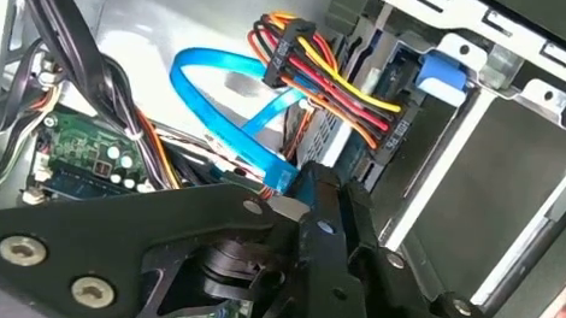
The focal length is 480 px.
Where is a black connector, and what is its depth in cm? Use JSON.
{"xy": [299, 28], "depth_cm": 16.2}
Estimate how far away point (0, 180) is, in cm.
31.4
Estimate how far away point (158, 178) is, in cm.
27.5
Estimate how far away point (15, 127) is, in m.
0.300
